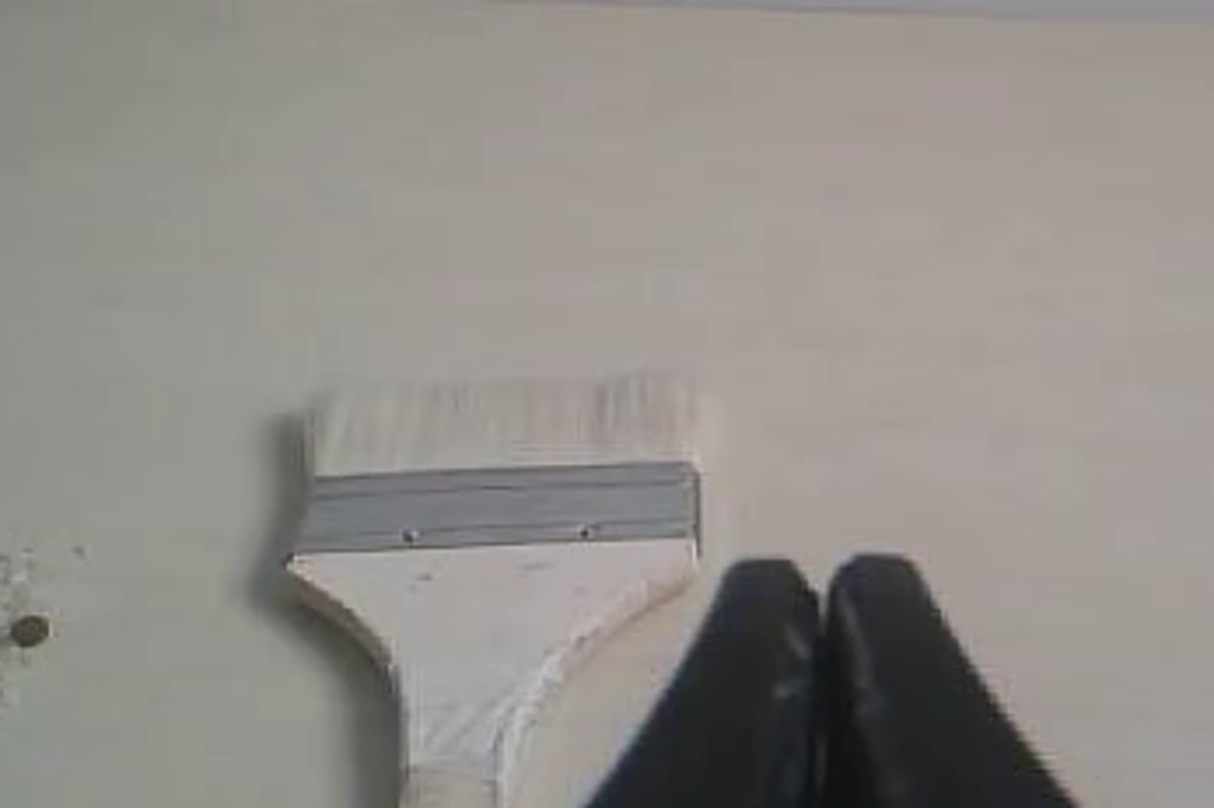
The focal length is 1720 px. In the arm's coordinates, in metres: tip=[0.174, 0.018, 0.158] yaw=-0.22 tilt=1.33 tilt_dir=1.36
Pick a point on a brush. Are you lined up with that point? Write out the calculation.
Brush: pixel (498, 568)
Going straight down, the gripper lands: below the picture
Offset right in the picture ~ -0.076 m
Offset up in the picture ~ 0.207 m
Picture right, in the arm's axes = (cos(yaw), sin(yaw)) = (cos(-0.22), sin(-0.22)) = (0.976, -0.218)
Picture up, in the arm's axes = (-sin(yaw), cos(yaw)) = (0.218, 0.976)
Move = offset right * picture right + offset up * picture up = -0.076 * (0.976, -0.218) + 0.207 * (0.218, 0.976) = (-0.029, 0.219) m
Target = tip + move = (0.174, 0.018) + (-0.029, 0.219) = (0.145, 0.237) m
Length of the move = sqrt((-0.029)**2 + 0.219**2) = 0.221 m
Lined up (within 0.02 m)? 0.221 >= 0.02, so no
